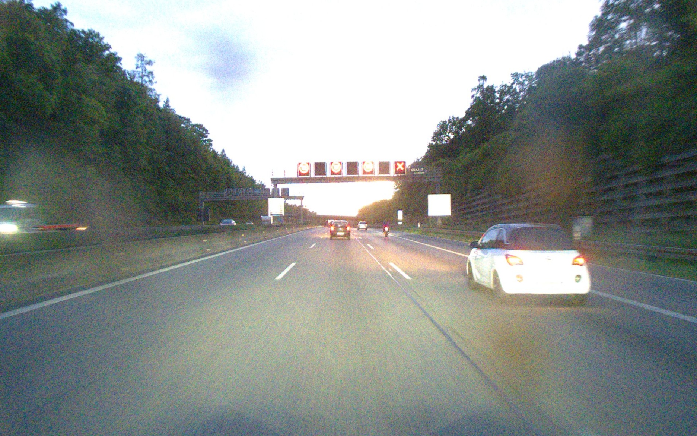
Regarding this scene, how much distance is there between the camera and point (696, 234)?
860 inches

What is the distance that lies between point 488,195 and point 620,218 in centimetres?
2926

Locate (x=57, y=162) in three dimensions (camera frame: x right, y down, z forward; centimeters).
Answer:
(-3697, -676, 7683)

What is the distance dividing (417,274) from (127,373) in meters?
11.9

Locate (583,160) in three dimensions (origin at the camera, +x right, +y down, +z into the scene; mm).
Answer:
(14602, -3379, 37140)

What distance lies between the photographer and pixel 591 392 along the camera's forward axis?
5499mm

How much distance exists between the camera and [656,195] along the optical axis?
91.6 ft

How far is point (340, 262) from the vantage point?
72.4 feet

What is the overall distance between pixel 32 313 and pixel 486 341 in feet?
24.2

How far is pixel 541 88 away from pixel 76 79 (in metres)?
60.0

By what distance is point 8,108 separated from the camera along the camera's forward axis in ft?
224

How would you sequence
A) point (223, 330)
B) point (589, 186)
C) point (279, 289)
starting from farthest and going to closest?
point (589, 186) → point (279, 289) → point (223, 330)

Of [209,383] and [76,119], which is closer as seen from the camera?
[209,383]

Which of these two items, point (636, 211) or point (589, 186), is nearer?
point (636, 211)

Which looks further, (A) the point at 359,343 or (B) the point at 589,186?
(B) the point at 589,186

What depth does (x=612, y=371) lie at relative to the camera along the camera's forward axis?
6.19 metres

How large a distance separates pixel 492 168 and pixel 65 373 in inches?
2255

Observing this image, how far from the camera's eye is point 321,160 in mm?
71515

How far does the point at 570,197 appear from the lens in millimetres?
37149

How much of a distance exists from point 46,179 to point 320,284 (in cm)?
6409

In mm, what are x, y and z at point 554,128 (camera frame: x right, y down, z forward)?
(14778, -6133, 42894)

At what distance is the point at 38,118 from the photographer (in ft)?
245

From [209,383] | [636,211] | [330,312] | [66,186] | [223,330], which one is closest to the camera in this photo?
[209,383]
